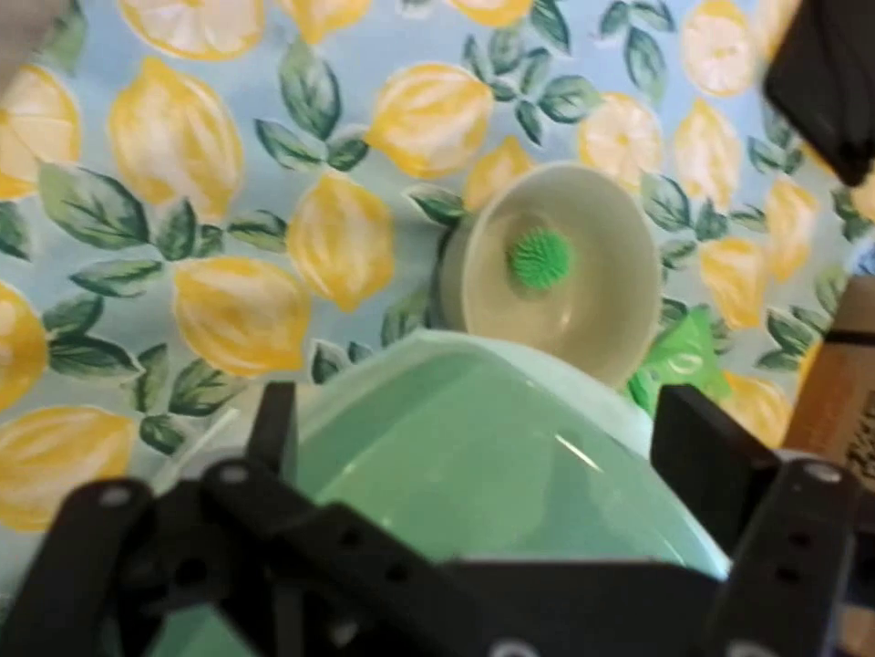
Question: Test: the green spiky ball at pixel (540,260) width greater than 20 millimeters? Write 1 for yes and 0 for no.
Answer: 1

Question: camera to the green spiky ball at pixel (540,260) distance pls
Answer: About 43.3 centimeters.

